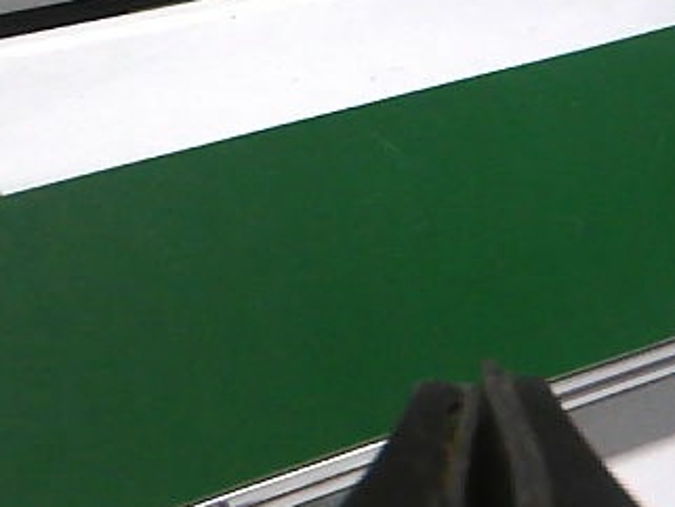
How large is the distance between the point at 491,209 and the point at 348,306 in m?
0.068

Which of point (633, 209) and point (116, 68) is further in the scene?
point (116, 68)

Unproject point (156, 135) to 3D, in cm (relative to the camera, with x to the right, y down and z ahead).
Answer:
(-8.8, -5.8, 52.5)

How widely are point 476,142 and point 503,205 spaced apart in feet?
0.116

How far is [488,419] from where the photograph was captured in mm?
110

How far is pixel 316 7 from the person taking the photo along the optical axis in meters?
0.578

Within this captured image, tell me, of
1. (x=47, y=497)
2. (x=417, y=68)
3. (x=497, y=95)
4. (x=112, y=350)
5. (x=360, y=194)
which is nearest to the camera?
(x=47, y=497)

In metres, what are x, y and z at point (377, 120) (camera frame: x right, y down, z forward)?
(0.016, -0.054, 0.422)

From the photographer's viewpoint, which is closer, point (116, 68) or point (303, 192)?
point (303, 192)

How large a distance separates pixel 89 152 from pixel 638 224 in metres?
0.276

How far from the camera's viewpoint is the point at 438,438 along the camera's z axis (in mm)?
103

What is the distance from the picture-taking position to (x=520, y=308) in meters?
0.358

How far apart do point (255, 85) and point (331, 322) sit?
0.216 meters

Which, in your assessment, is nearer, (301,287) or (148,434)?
(148,434)

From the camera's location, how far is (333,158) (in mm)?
411

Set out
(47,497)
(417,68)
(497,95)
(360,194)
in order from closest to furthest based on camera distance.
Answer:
(47,497), (360,194), (497,95), (417,68)

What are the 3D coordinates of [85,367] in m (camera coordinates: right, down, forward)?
(-0.083, 0.037, 0.361)

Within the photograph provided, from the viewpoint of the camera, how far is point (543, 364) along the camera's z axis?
0.343 meters

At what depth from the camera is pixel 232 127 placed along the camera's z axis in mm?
525

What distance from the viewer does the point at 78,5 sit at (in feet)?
1.922

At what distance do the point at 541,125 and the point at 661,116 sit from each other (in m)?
0.050

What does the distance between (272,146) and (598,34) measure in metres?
0.225

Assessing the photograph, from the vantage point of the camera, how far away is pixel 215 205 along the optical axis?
401 millimetres
